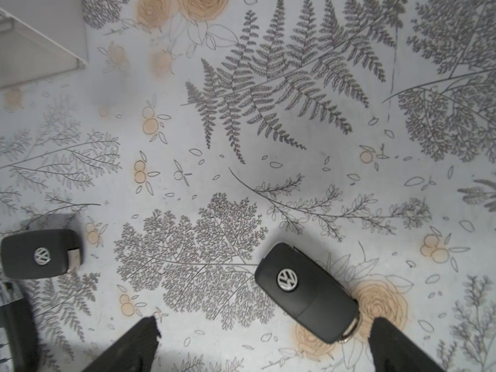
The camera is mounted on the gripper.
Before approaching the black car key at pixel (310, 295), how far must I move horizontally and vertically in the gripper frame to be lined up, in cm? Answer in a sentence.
To center the black car key at pixel (310, 295) on the tool axis, the gripper moves 2.8 cm right and 2.2 cm down.
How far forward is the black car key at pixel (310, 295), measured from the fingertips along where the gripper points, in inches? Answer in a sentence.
Along the tool axis, the black car key at pixel (310, 295) sits beyond the tool tip by 1.5 in.
